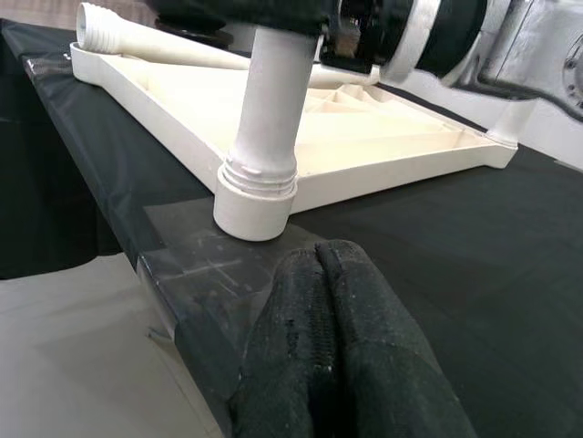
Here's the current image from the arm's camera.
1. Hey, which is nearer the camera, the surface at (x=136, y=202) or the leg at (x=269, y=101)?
Should be the leg at (x=269, y=101).
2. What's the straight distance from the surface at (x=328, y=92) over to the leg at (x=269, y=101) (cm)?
Around 38.5 cm, point to point.
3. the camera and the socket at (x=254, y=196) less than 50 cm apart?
Yes
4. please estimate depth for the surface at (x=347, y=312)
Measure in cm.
About 6.5 cm.
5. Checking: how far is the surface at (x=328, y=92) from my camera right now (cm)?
Looks like 54.3 cm.
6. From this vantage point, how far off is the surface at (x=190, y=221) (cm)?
Approximately 22.9 cm.
